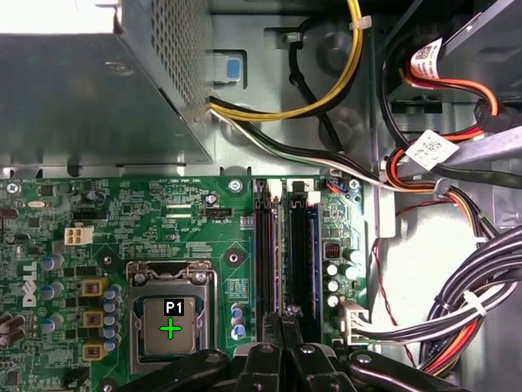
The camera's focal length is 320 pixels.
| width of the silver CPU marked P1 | 0.031 metres |
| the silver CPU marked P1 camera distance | 0.186 metres |
